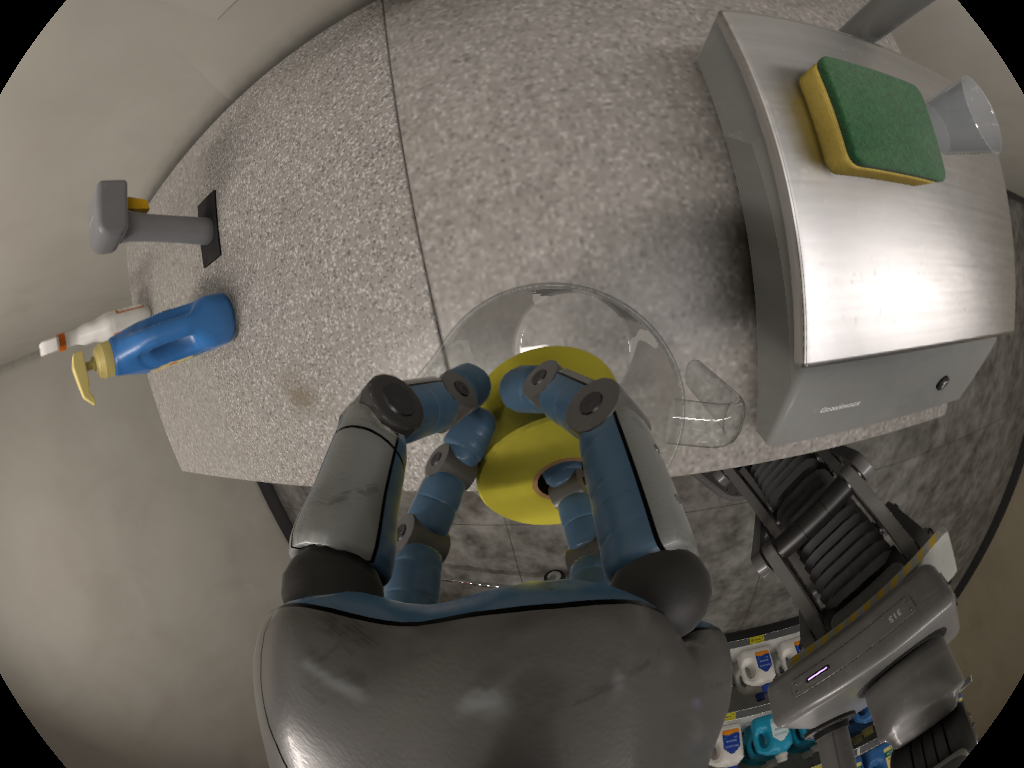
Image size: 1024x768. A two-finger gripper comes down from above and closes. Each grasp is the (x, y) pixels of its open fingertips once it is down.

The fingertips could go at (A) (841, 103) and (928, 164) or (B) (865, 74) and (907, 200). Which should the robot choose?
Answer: B

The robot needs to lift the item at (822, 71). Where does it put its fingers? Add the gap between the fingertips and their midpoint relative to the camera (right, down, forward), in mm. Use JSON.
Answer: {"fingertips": [[808, 62], [858, 191]], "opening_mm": 83, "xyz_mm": [182, -146, 98]}

